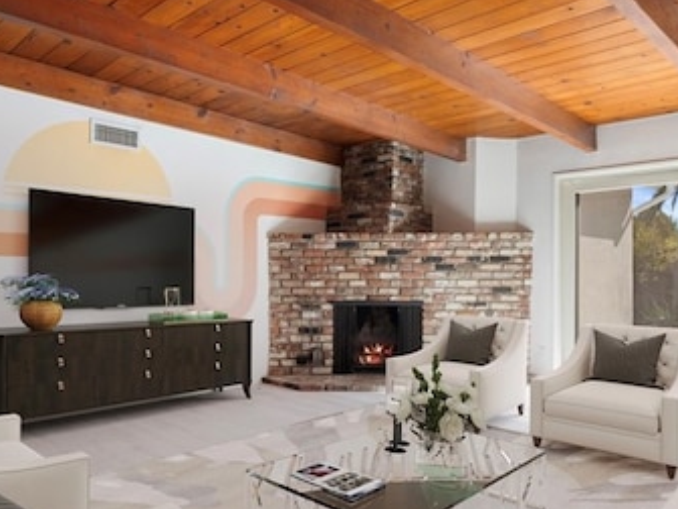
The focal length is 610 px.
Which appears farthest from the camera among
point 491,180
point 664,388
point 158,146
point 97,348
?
point 491,180

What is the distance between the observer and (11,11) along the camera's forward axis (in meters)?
3.23

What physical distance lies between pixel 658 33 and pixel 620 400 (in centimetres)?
197

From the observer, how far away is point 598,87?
4.68 m

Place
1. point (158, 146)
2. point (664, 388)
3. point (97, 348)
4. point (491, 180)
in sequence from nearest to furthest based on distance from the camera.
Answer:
point (664, 388), point (97, 348), point (158, 146), point (491, 180)

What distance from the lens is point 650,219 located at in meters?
5.62

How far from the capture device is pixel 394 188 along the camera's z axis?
6386 millimetres

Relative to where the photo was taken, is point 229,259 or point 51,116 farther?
point 229,259

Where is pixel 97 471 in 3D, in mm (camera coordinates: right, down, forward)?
(-1323, 1206, 3373)

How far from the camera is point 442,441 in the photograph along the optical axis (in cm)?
253

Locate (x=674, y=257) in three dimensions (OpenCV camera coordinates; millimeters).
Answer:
(3120, 33, 5428)

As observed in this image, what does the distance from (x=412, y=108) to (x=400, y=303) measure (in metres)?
1.96

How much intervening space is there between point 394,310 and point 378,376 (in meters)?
0.76

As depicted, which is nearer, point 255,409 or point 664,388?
point 664,388

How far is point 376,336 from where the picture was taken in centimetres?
641

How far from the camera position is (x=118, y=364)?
4.57 m

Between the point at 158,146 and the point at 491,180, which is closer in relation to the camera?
the point at 158,146

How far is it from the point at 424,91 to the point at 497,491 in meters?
3.25

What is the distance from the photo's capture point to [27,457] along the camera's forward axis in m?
2.46

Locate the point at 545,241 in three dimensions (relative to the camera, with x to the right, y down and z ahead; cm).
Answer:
(212, -13, 606)

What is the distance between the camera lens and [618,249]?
583 centimetres

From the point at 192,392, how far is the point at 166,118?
238 centimetres

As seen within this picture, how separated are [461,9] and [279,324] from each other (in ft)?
12.2
